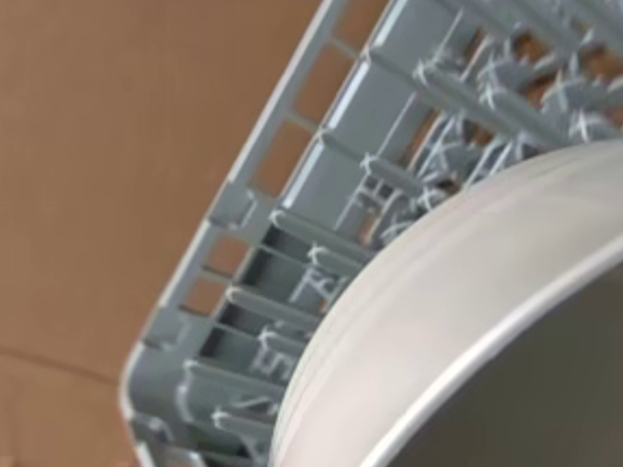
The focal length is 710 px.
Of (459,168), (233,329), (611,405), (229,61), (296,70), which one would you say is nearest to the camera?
(611,405)

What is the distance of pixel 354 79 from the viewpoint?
466mm

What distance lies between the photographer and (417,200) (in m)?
0.425

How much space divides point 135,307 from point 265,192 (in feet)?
0.554

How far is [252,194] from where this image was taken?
0.460m

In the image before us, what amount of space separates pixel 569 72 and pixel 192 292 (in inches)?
10.36

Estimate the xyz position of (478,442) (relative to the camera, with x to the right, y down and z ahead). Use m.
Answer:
(0.030, 0.037, 0.127)

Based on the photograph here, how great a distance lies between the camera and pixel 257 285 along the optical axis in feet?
1.581

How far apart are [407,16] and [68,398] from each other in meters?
0.395

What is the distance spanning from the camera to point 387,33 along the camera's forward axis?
1.496ft

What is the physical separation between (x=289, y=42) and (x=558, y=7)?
0.218 metres

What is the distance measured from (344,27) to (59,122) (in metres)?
0.209

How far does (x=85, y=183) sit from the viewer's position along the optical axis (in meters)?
0.516

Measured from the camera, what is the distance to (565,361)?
12.8cm

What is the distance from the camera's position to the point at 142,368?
46.7cm

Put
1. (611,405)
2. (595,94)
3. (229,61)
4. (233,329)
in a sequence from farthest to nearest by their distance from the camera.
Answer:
(229,61), (233,329), (595,94), (611,405)

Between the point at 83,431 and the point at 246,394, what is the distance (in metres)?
0.197

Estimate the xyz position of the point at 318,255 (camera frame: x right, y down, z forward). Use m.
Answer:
(0.004, 0.015, 0.471)

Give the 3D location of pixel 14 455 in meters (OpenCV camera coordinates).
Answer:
(-0.247, 0.184, 0.564)

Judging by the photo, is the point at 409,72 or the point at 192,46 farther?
the point at 192,46

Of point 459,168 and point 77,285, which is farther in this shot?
point 77,285

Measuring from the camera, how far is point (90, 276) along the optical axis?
542mm
